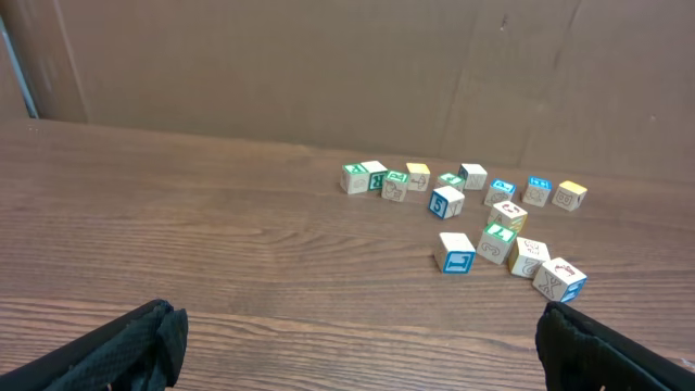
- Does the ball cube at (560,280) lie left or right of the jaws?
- Right, judging by the image.
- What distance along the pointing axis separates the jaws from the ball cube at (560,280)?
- Close to 19.4cm.
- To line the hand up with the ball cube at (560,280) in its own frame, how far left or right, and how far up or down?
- Go 20.3cm right and 14.6cm down.
